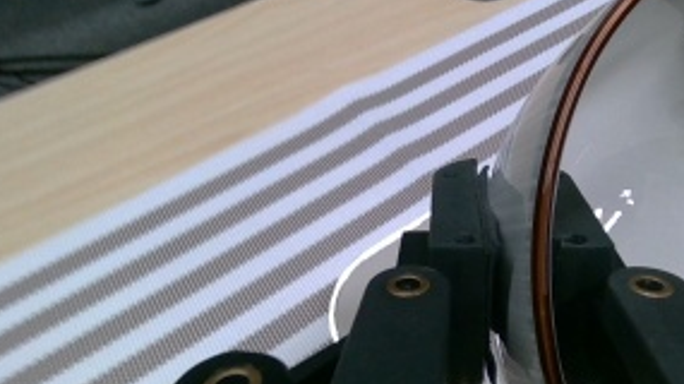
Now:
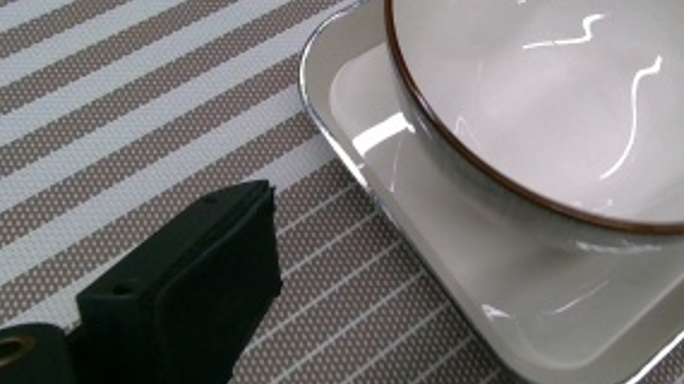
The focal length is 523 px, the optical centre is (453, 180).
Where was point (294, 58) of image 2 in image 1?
[328, 287]
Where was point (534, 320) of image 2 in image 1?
out of view
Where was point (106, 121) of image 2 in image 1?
[175, 352]
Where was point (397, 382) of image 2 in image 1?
out of view
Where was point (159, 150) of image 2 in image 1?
hidden
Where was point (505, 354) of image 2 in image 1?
out of view
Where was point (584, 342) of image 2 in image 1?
out of view
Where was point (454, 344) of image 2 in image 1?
out of view
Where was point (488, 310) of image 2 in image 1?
out of view
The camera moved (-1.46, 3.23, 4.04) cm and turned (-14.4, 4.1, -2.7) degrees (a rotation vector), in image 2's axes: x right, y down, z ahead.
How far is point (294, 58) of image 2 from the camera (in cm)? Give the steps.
In image 1: (328, 287)
Lens distortion: small
Without the rotation = (328, 287) rotated by (14.4, -4.1, 2.7) degrees = (288, 148)
Parallax in y = 148 - 58 = 90 px
Pixels from centre = 148 - 180 = -32 px
Depth = (focal length · move down - pixels from centre · move ahead) / parallax = (523 · 3.23 - (-32) · 4.04) / 90 = (1689.29 - (-129.28)) / 90 = 1818.57 / 90 = 20.2 cm
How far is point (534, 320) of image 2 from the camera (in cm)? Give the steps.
In image 1: out of view, so can't triangulate
Depth ≈ 16.7 cm
